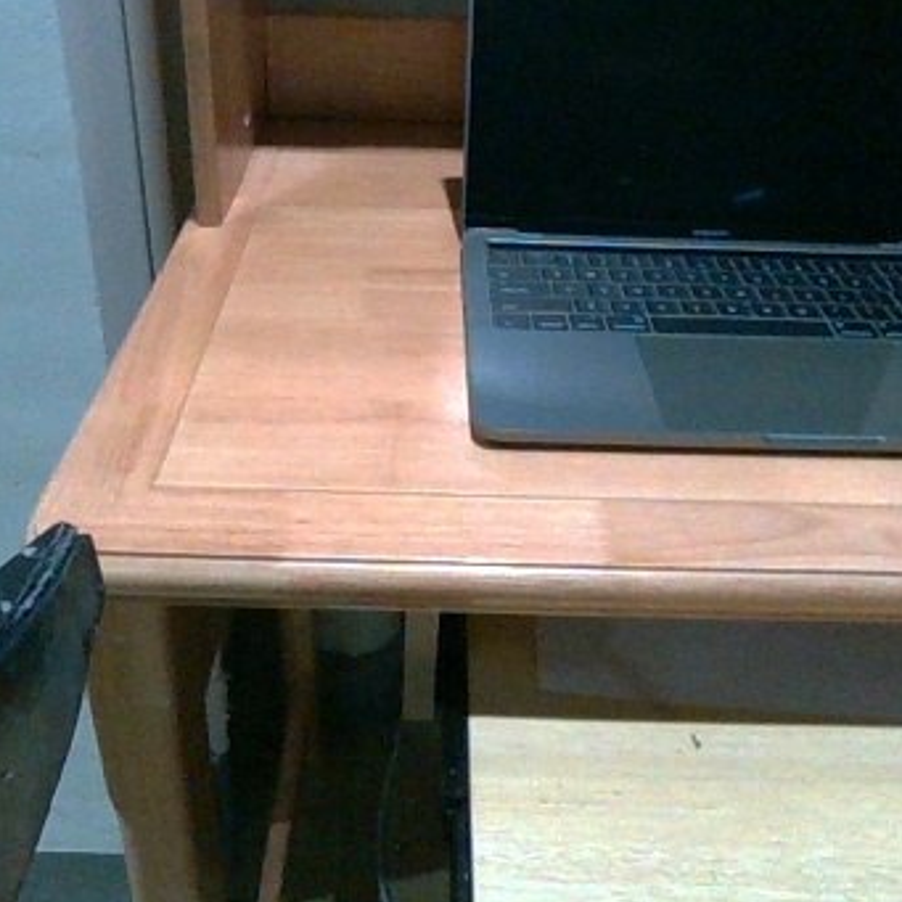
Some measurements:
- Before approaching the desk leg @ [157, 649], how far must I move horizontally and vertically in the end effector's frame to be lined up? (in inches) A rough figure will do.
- left by 5 inches and down by 10 inches
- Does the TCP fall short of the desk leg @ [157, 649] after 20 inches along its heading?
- no
